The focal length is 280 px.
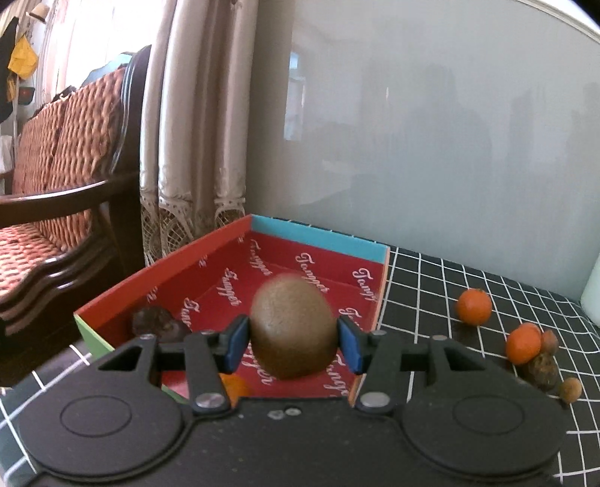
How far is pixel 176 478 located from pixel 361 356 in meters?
0.070

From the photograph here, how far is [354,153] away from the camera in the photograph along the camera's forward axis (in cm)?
43.8

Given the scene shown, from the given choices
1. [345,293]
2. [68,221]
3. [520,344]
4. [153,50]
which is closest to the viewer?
[520,344]

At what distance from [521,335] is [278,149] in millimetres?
473

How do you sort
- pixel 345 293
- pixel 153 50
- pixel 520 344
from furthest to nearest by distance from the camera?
pixel 153 50 > pixel 345 293 > pixel 520 344

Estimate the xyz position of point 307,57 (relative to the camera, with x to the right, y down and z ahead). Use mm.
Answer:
(21, -349, 403)

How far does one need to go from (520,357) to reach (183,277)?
320mm

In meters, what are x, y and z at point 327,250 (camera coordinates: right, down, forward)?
(0.034, -0.005, 0.301)

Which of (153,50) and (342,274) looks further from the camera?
(153,50)

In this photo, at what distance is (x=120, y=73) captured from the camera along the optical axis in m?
0.445

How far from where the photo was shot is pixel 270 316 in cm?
11.2

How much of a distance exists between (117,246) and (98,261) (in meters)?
0.056

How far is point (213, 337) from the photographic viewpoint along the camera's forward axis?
9.3cm

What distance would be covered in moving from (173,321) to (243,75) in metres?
0.428

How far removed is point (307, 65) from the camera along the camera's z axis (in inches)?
16.12

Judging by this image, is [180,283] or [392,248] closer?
[180,283]

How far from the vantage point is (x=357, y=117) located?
41.4 centimetres

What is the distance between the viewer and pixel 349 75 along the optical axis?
39.0 cm

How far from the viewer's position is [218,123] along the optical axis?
454 mm

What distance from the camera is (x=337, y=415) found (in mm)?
52

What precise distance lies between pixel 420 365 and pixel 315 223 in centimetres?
44.1

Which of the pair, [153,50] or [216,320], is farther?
[153,50]

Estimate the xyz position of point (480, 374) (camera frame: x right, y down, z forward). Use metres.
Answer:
(0.050, 0.032, 0.059)
